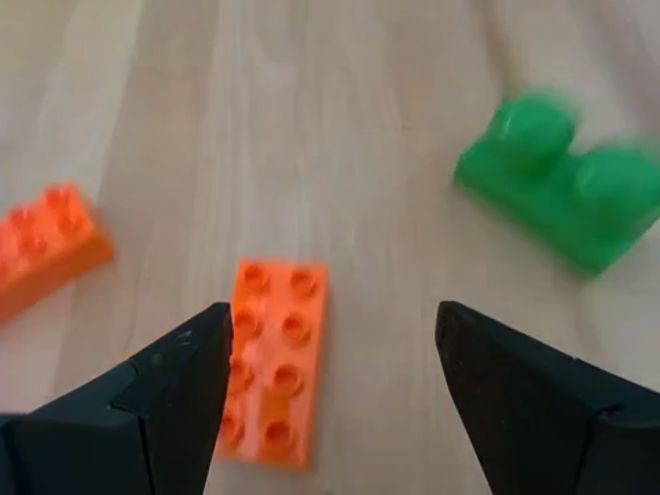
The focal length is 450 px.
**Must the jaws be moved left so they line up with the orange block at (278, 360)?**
yes

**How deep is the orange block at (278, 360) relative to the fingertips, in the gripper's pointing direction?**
2.2 centimetres

